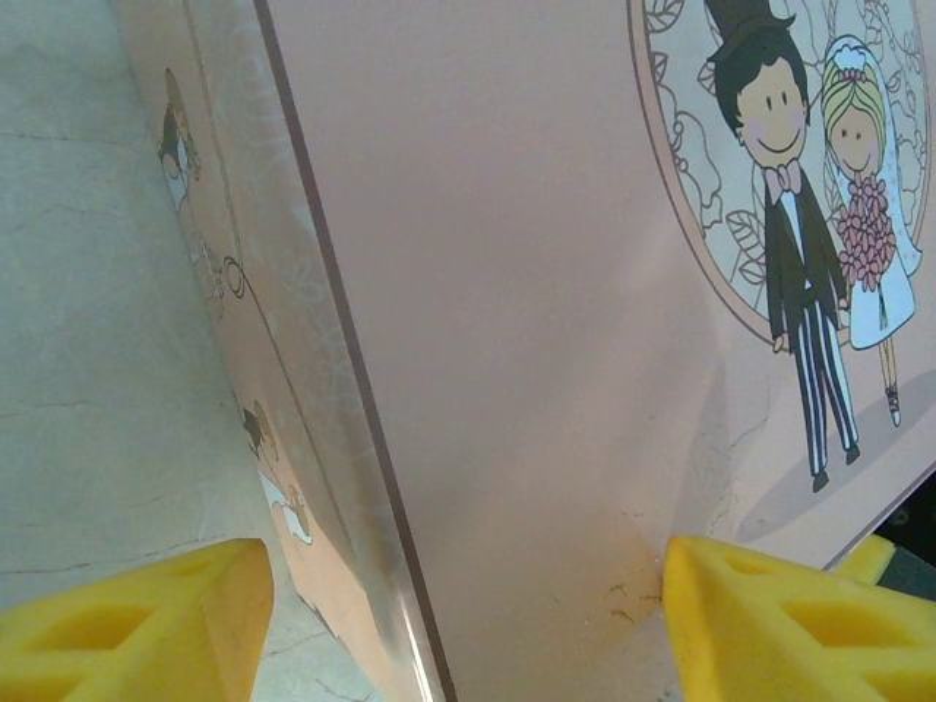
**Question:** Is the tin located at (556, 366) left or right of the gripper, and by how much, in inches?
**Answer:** Right: 0.5 inches.

